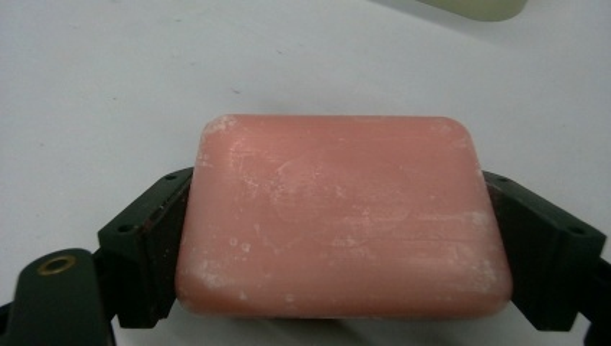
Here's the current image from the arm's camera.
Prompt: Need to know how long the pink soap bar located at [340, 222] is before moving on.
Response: 71mm

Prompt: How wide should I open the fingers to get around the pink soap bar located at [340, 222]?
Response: 48mm

